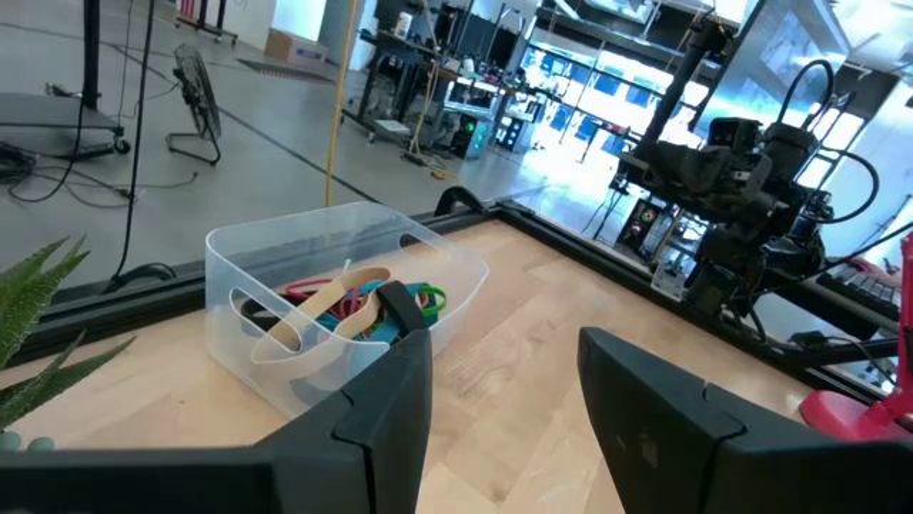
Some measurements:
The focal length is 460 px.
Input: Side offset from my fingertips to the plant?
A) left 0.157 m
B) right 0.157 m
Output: A) left 0.157 m
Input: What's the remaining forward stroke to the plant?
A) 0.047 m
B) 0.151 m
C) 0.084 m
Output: A) 0.047 m
